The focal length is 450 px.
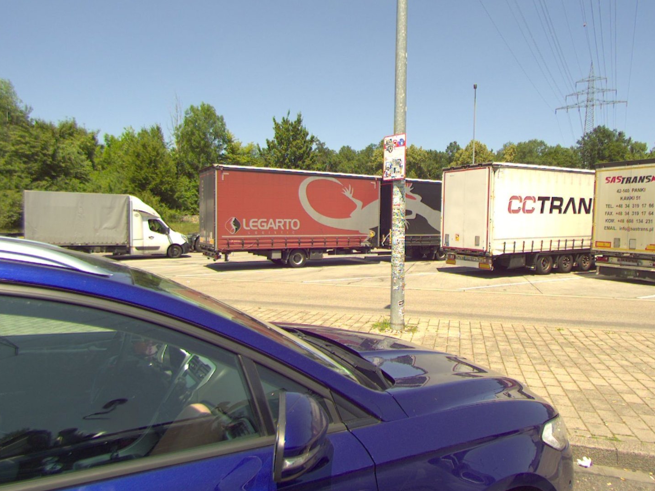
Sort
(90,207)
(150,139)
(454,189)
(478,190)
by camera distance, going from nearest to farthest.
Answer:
(478,190)
(454,189)
(90,207)
(150,139)

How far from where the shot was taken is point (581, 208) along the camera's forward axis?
1827 cm

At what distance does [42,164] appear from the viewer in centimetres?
3707

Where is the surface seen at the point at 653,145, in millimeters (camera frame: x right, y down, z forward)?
(28474, -8349, 38348)

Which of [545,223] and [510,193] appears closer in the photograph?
[510,193]

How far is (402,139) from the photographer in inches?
251

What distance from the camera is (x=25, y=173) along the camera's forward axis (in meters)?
36.5

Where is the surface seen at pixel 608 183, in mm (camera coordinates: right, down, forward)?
(9923, -2114, 15522)

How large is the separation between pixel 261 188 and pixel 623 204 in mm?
13263

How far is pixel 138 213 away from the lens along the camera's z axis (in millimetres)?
22892

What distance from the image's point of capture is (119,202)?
22.2 metres

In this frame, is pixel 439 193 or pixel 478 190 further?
pixel 439 193

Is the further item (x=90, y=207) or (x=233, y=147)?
(x=233, y=147)

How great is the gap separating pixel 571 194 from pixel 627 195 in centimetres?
298

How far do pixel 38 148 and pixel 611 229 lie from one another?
130 feet

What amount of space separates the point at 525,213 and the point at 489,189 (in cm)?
211

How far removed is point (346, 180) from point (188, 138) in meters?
28.0

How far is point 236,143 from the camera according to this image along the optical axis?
144 ft

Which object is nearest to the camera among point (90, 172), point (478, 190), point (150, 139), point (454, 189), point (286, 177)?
point (478, 190)

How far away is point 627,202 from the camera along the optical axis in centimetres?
1500

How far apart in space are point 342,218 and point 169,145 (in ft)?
109

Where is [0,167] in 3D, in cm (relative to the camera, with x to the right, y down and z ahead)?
(-2672, -617, 3732)

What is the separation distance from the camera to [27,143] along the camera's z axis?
36627 millimetres
